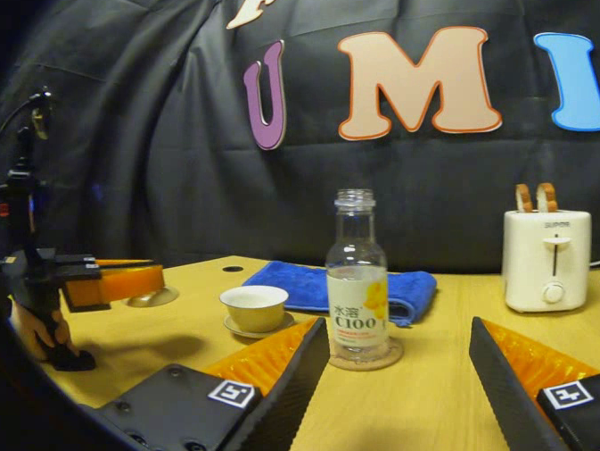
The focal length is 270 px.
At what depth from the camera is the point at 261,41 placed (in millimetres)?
617

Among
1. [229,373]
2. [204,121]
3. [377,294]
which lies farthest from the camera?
[204,121]

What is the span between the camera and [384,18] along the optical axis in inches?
17.37

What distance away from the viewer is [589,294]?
0.807 ft

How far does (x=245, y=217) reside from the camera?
2.526ft

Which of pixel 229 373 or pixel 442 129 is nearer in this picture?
pixel 229 373

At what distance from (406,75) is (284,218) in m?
0.495

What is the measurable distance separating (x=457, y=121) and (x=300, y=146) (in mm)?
370

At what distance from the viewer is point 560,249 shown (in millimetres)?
235

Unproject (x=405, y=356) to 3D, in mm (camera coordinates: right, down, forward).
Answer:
(107, 179, 266)

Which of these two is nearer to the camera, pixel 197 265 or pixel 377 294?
pixel 377 294

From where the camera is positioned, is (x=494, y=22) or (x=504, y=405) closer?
(x=504, y=405)

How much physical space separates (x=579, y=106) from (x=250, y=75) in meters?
0.844

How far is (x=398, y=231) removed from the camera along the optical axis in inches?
22.21

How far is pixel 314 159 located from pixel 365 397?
56.2cm

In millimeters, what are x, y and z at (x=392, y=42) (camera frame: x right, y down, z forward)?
(156, -472, 449)

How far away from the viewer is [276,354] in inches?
4.35

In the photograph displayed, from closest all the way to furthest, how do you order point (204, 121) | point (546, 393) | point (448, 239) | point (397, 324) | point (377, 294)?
1. point (546, 393)
2. point (377, 294)
3. point (397, 324)
4. point (448, 239)
5. point (204, 121)

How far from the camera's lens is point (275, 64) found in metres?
0.620

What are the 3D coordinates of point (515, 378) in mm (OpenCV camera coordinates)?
(69, 68, 59)

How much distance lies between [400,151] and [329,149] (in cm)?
16.9

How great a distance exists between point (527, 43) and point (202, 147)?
88.3 cm

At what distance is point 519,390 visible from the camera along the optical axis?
5.1 centimetres
